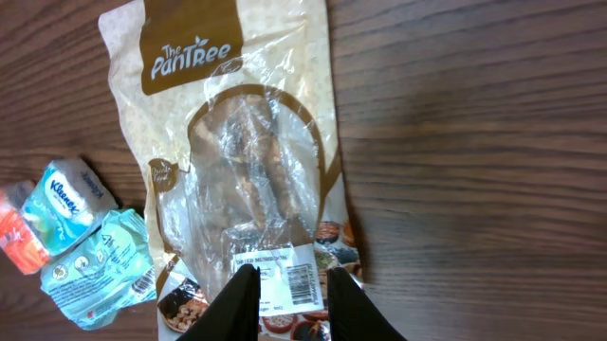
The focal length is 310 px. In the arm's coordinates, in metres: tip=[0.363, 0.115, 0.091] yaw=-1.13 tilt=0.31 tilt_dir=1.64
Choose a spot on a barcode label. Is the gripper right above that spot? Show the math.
Barcode label: pixel (300, 273)
Where the gripper would land: (348, 177)
Error right in the picture ≈ -0.020 m
Error up in the picture ≈ -0.049 m
Picture right, in the arm's axes = (cos(yaw), sin(yaw)) = (cos(-1.13), sin(-1.13)) = (0.427, -0.904)
Picture up, in the arm's axes = (-sin(yaw), cos(yaw)) = (0.904, 0.427)
Move = error right * picture right + error up * picture up = -0.020 * (0.427, -0.904) + (-0.049) * (0.904, 0.427) = (-0.053, -0.003) m
Goal = tip + move = (0.363, 0.115) + (-0.053, -0.003) = (0.310, 0.112) m
Length of the move = sqrt((-0.053)^2 + (-0.003)^2) = 0.053 m
Lined up (within 0.02 m)? 0.053 >= 0.02, so no
